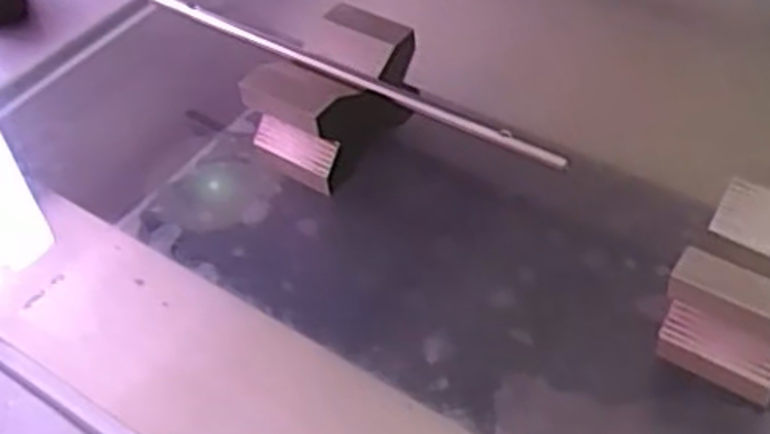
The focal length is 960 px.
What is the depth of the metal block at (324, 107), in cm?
37.1
